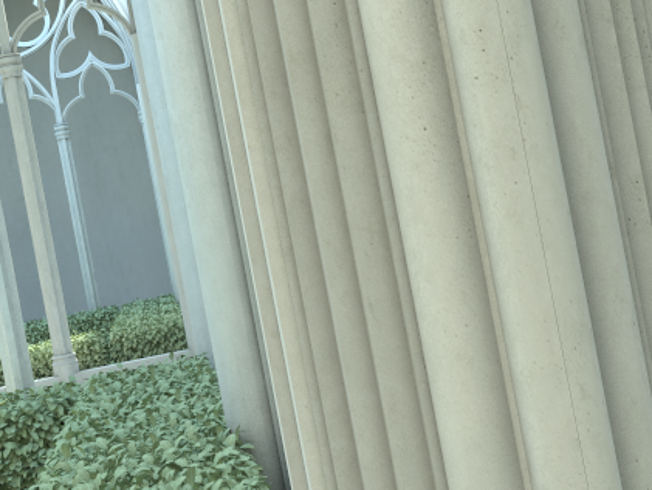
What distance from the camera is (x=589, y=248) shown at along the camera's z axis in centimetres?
198

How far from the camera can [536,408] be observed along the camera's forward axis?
190 centimetres

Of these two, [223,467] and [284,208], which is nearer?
[284,208]

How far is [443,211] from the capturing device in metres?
1.96

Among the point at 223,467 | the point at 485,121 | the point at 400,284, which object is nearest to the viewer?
the point at 485,121

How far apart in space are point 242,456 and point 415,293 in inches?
135

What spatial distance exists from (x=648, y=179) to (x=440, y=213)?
0.39 meters

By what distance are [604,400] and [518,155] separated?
37 cm

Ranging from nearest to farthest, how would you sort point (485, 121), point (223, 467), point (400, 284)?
point (485, 121)
point (400, 284)
point (223, 467)

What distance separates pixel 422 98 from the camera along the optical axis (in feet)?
6.42

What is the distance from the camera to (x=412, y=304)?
79.7 inches

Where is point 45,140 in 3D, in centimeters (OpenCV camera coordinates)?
(-550, -207, 2738)

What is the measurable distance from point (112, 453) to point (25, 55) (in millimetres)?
17948

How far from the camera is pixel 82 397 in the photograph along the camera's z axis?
882cm

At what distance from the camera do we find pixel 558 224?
1.89m

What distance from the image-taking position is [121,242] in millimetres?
27550

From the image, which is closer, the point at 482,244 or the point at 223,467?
the point at 482,244

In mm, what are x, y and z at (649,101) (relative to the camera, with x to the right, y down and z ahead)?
(522, -231, 2179)

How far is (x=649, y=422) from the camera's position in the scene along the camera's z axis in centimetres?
202

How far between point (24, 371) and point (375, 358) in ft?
28.4

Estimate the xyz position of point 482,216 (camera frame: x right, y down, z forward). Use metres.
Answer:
(0.22, -0.04, 1.94)

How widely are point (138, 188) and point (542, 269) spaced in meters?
26.0
